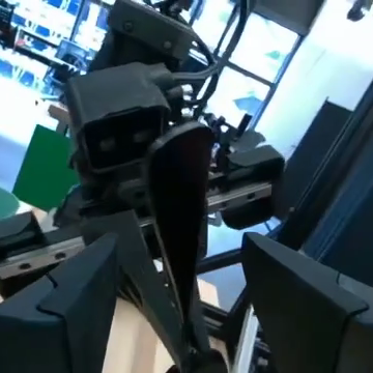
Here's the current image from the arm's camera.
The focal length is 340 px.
[request] Tell me the along-axis distance from the gripper's tips to the spoon @ <178, 213>. Reply in plain English.
[reply] Looks like 1.9 cm.
